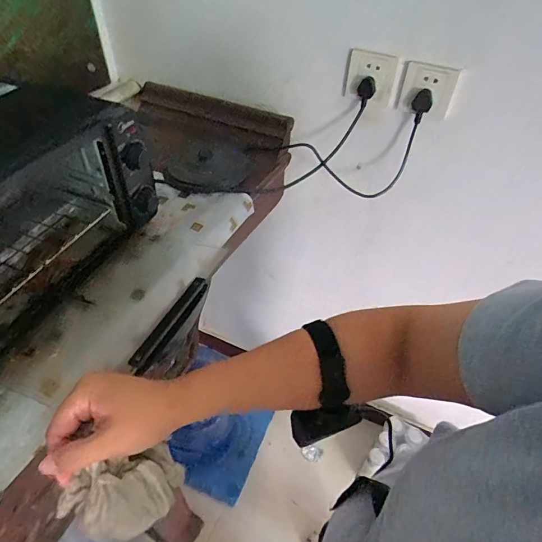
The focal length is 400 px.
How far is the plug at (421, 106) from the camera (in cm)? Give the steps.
Endpoints: (431, 91), (414, 120)
Real size ~ 6.1 cm
Size in pixels = sqrt((431 - 414)**2 + (120 - 91)**2) = 34 px
Depth = focal length * real size / size in pixels = 400 * 6.1 / 34 = 71.8 cm
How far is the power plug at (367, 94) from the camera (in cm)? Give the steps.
Endpoints: (370, 76), (360, 109)
Real size ~ 6.6 cm
Size in pixels = sqrt((370 - 360)**2 + (109 - 76)**2) = 34 px
Depth = focal length * real size / size in pixels = 400 * 6.6 / 34 = 77.6 cm
